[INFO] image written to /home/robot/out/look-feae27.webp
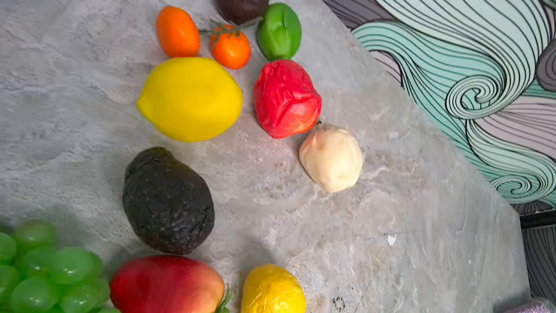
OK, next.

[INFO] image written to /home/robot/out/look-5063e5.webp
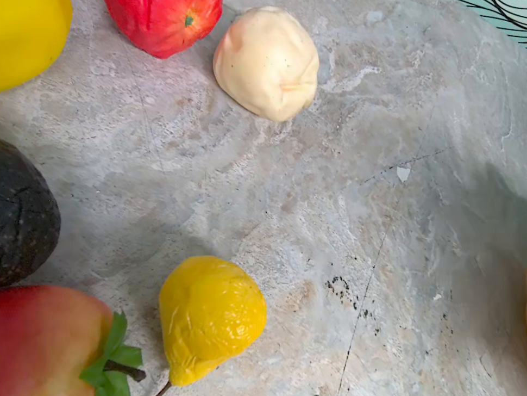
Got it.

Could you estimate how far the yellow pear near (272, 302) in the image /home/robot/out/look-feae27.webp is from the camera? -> 22.2 cm.
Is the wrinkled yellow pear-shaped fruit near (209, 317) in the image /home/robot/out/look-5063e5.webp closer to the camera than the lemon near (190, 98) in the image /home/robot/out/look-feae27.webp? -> Yes.
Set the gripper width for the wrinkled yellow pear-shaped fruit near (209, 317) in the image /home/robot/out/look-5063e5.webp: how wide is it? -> 5.1 cm.
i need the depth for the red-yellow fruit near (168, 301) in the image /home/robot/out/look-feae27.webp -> 18.1 cm.
